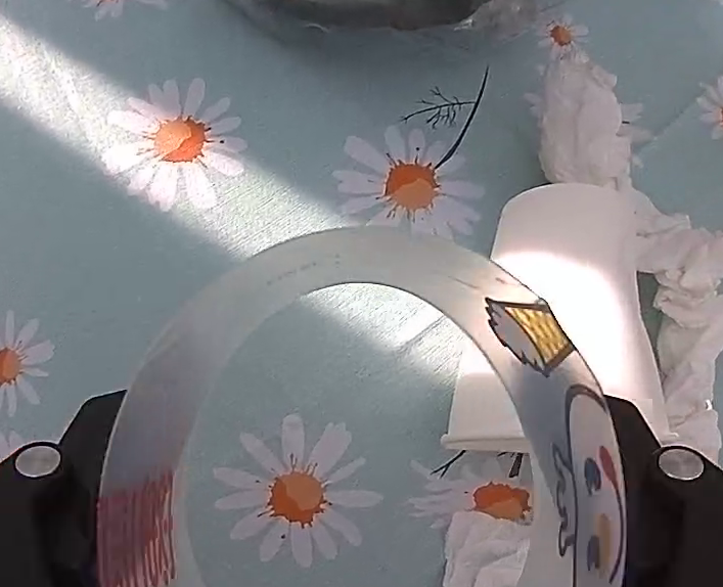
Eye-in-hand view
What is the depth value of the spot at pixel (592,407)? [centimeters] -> 8.9 centimeters
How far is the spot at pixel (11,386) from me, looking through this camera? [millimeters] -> 207 millimeters
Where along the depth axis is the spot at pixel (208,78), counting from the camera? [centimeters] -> 25.8 centimeters
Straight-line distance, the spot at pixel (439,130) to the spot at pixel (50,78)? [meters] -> 0.177 meters
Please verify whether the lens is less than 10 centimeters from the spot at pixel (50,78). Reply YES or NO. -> NO
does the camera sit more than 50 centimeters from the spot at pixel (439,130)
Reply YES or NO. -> NO
